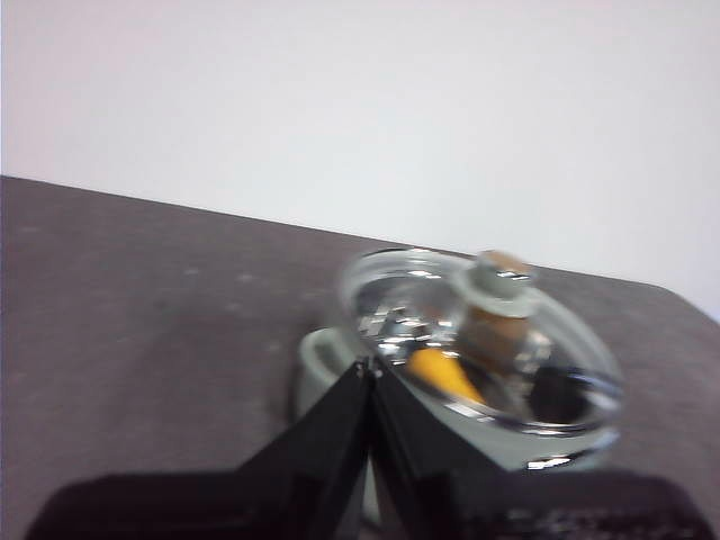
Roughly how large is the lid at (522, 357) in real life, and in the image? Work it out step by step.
True size ≈ 23.2 cm
Endpoints: (363, 257), (612, 415)
Size in pixels = sqrt((612 - 363)^2 + (415 - 257)^2) = 295 px
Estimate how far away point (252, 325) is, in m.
0.563
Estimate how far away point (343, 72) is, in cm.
75.1
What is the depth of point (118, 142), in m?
0.716
